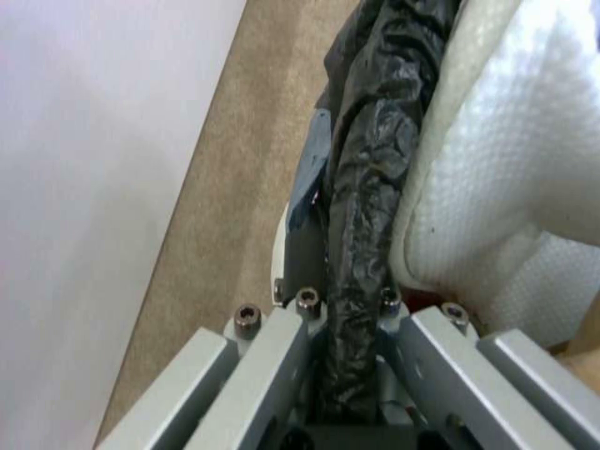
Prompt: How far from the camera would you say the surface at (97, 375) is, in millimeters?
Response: around 409 mm

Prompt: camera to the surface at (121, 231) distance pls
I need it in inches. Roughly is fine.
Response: around 16 in

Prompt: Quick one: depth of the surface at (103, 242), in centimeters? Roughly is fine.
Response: around 37 cm

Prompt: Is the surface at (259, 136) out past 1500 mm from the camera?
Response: no

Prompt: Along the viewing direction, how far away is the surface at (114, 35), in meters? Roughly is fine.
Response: around 0.34 m

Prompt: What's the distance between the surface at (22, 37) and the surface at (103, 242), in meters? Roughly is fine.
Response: around 0.18 m

